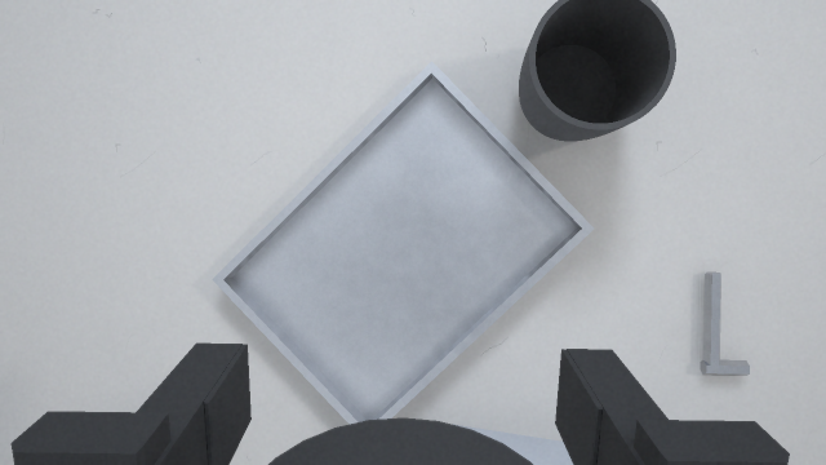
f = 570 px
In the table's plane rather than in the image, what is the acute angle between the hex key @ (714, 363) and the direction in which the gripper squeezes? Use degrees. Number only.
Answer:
89
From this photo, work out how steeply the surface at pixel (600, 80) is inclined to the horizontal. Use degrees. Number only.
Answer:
0
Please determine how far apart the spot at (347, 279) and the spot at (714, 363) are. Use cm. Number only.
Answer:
18.2
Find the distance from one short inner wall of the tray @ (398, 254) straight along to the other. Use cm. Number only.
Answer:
14.2
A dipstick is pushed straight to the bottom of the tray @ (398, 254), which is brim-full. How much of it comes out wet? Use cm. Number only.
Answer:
1.1
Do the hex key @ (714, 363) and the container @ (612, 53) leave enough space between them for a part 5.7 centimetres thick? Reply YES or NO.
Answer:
YES
